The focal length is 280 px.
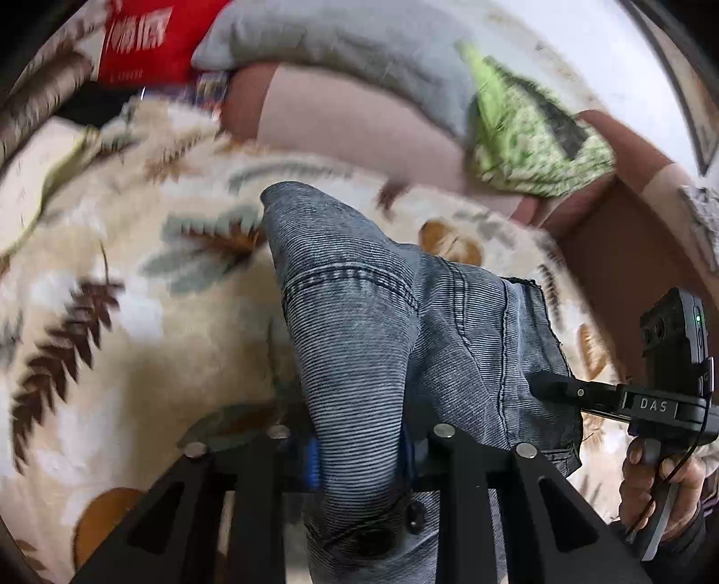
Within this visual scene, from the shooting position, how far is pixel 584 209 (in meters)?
0.562

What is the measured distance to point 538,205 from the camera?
59.4 centimetres

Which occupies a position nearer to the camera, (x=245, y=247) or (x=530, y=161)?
(x=245, y=247)

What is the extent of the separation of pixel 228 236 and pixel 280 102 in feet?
1.087

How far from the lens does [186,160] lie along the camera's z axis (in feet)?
1.008

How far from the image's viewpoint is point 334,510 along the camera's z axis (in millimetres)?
63

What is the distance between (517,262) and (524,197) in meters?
0.242

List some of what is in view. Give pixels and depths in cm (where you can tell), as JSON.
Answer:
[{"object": "pink backrest", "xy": [360, 130], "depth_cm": 43.9}, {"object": "grey-blue ribbed pants", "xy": [369, 324], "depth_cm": 7.9}, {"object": "brown armrest", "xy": [629, 270]}, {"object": "leaf-print blanket", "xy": [113, 315]}, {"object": "grey cushion", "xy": [360, 50]}, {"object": "green patterned cloth", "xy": [530, 139], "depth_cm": 39.3}]

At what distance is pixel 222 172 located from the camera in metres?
0.312

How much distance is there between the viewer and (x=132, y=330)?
15.6 centimetres

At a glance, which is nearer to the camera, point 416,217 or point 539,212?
point 416,217

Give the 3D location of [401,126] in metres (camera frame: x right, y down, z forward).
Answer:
(0.082, -0.348, 0.440)

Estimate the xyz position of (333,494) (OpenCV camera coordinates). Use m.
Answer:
(-0.007, 0.051, 0.063)

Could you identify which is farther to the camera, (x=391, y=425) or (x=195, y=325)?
(x=195, y=325)

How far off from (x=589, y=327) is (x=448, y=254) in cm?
39.2

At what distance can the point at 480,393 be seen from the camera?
11.0 cm

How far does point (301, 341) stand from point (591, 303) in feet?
2.516

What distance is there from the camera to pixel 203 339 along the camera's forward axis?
17.8 cm
